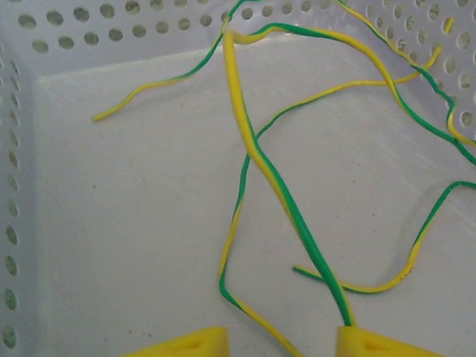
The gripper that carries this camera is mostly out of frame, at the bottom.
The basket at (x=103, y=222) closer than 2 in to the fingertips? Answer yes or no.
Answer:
No.
